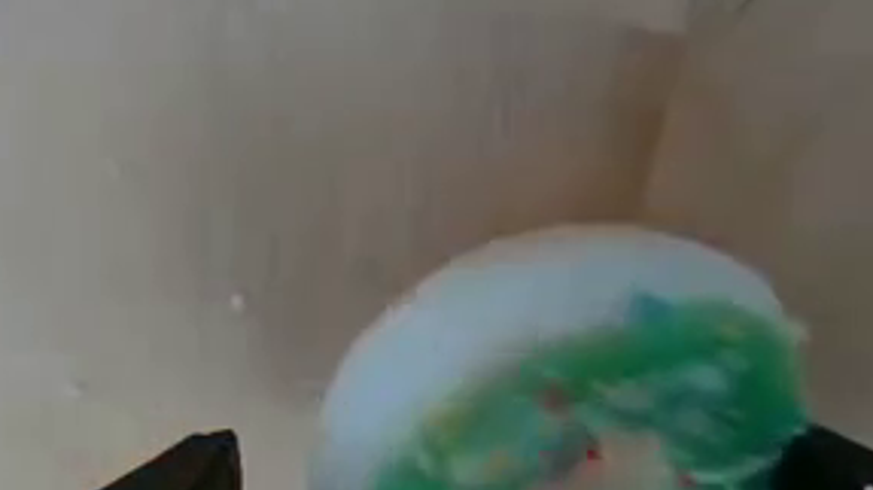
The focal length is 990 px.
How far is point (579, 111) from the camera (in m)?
0.10
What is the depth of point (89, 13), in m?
0.10
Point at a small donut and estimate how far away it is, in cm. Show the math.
Position in the image: (561, 436)
Opposite edges: (320, 439), (792, 439)
Apparent size = 792 - 320 = 472 px
Physical size ≈ 4.6 cm
Depth = focal length * physical size / apparent size = 990 * 4.6 / 472 = 9.6 cm
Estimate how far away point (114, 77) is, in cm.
10.5
